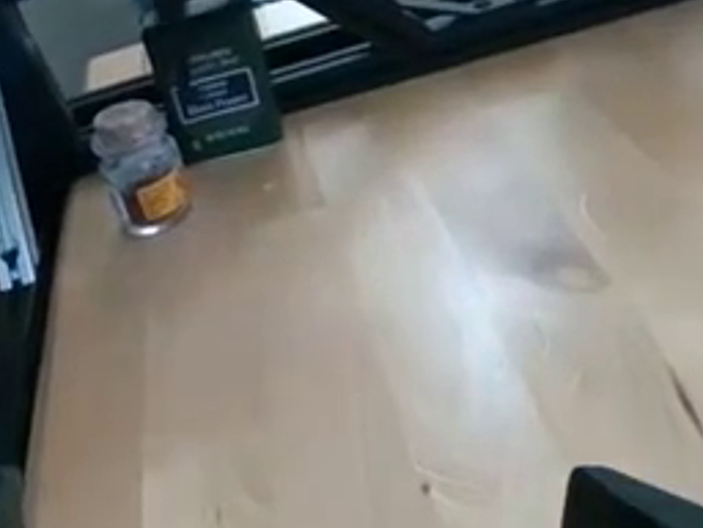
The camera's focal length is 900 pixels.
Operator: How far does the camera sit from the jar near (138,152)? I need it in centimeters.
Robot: roughly 43.3 cm
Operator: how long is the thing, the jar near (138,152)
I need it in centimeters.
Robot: roughly 6.3 cm
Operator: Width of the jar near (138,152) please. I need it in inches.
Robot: roughly 1.5 in
